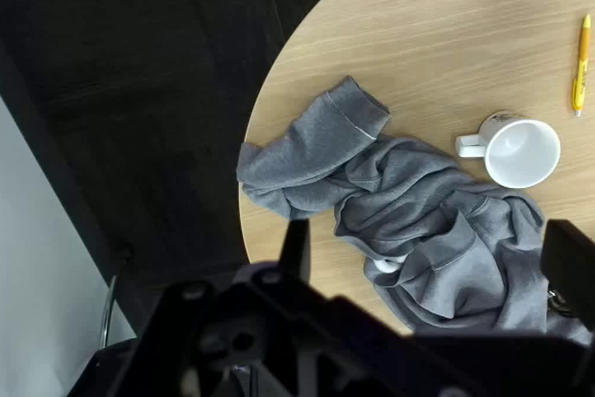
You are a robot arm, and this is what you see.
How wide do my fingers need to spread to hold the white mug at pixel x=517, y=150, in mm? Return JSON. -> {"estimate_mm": 113}
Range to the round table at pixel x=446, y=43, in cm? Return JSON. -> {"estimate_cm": 59.3}
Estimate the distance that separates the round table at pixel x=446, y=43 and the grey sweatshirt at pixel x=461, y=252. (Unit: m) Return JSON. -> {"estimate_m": 0.293}
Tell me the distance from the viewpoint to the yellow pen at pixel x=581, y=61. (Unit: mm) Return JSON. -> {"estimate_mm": 590}
